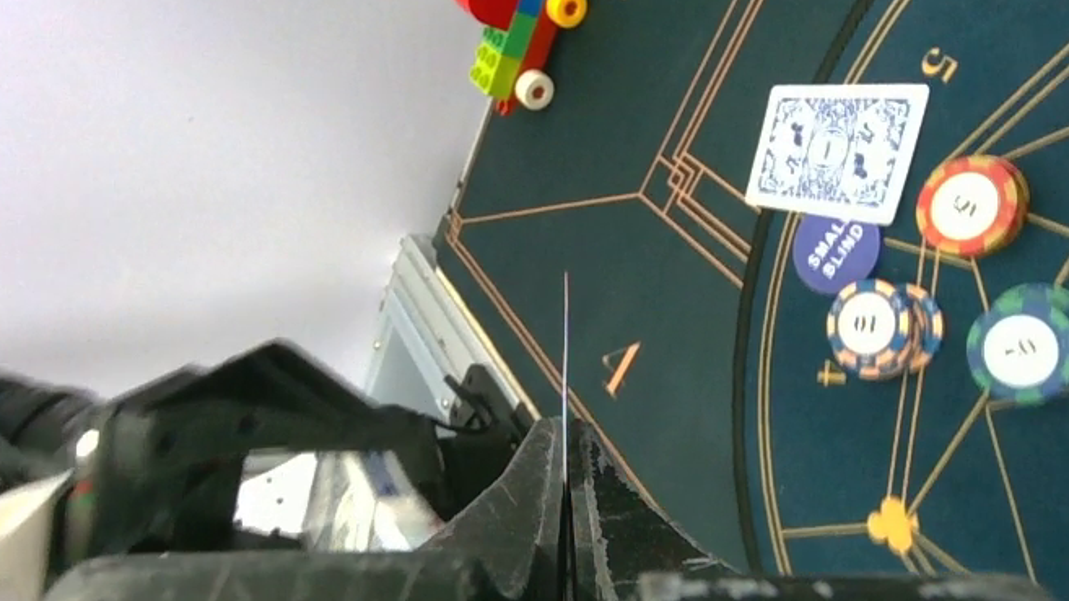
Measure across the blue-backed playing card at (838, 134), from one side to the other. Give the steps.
Real span ≈ 6.5 cm
Opposite edges: (827, 215), (845, 85)
Span in pixels = √((845 - 827)² + (215 - 85)²) = 131 px
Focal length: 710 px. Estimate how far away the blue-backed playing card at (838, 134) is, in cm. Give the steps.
Depth = focal length · real span / span in pixels = 710 · 6.5 / 131 = 35.2 cm
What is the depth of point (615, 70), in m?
0.489
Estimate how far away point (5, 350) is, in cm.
60.5
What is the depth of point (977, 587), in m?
0.033
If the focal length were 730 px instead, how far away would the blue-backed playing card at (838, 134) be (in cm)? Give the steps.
Depth = focal length · real span / span in pixels = 730 · 6.5 / 131 = 36.2 cm
